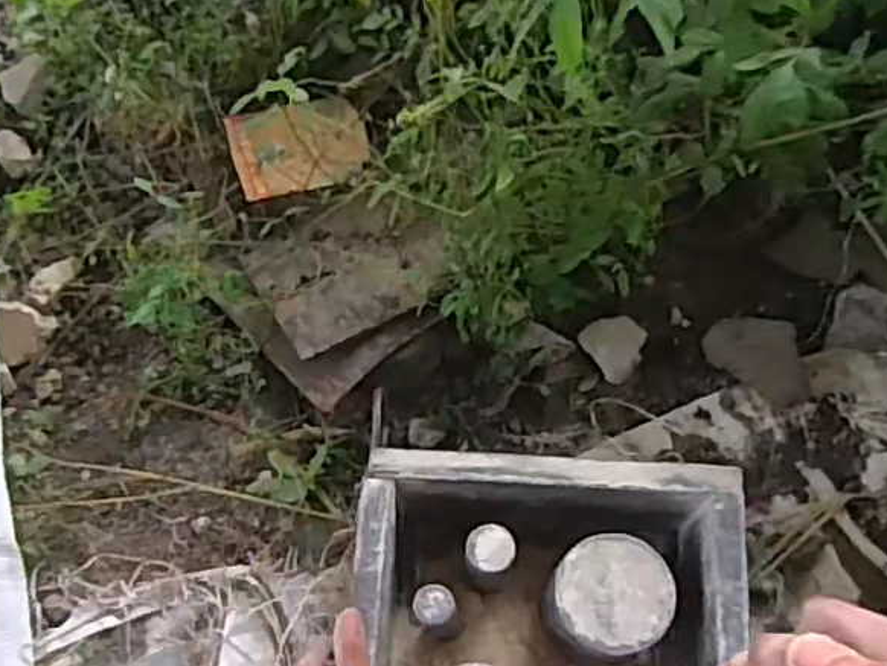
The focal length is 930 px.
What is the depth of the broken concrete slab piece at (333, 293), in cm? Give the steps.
Edges: (268, 311), (440, 234)
Actual span ≈ 15.5 cm
Span in pixels = √((440 − 268)² + (311 − 234)²) = 188 px
Distance = focal length × actual span ÷ span in pixels = 930 × 15.5 ÷ 188 = 76.7 cm
